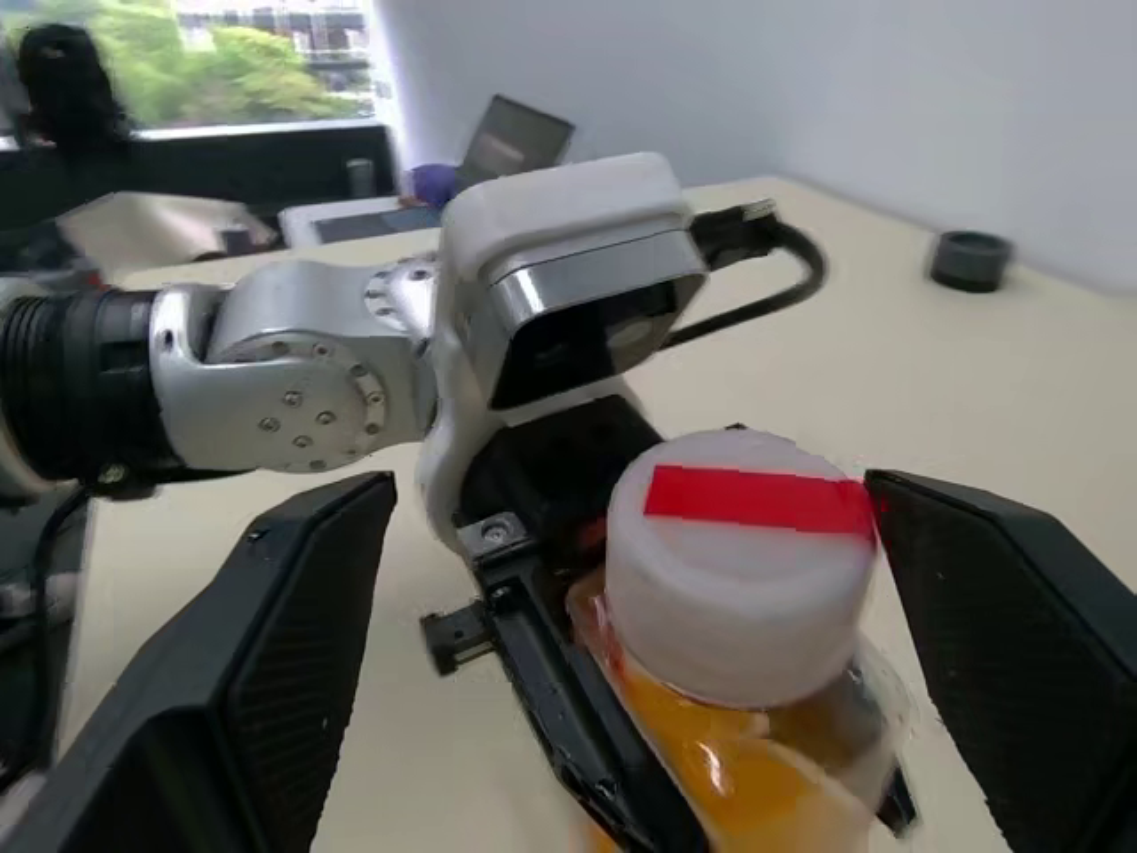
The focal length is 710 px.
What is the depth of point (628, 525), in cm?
10.1
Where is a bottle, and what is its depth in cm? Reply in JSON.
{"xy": [720, 612], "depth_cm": 9.2}
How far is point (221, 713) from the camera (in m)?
0.06
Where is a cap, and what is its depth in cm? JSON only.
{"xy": [739, 537], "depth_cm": 9.8}
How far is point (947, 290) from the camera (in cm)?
59.2
